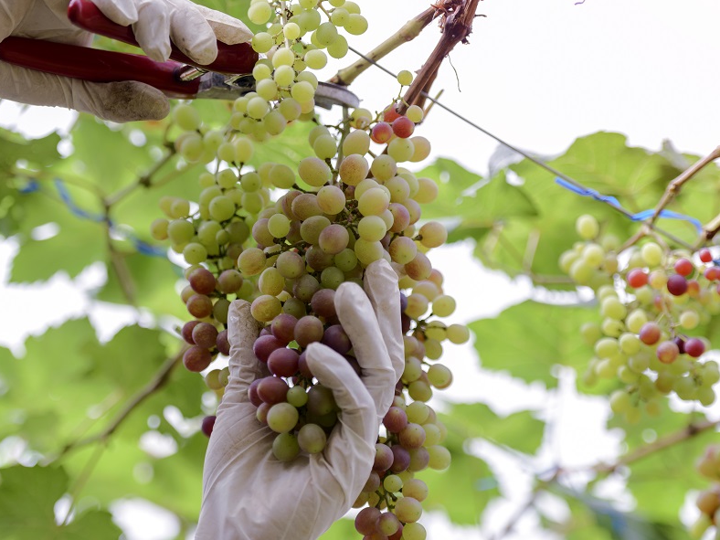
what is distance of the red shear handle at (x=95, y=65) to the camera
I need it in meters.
0.563

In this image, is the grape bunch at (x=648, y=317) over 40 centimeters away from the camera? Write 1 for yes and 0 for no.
1

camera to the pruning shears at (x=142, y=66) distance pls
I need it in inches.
22.3

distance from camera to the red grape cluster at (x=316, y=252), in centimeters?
51.9

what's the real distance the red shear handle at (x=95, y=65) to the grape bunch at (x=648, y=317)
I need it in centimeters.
37.2

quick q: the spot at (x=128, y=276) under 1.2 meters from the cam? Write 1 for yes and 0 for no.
1

